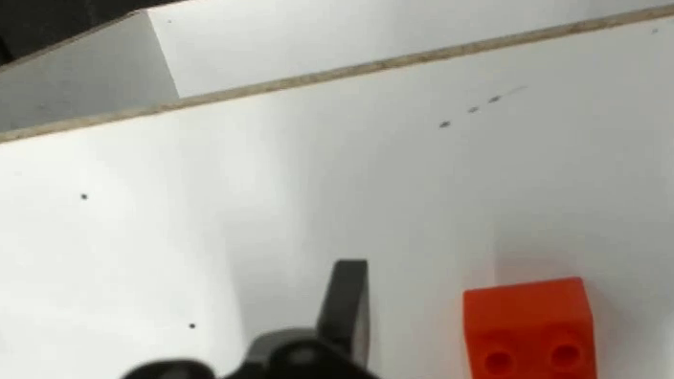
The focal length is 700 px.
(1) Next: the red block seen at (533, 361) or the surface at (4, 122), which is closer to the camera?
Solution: the red block seen at (533, 361)
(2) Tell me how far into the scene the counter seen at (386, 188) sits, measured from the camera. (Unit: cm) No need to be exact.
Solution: about 18 cm
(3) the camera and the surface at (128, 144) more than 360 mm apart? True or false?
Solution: false
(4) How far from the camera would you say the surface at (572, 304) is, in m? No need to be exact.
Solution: about 0.17 m
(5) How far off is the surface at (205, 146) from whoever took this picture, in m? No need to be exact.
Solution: about 0.18 m
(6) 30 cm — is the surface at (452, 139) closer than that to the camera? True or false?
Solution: true
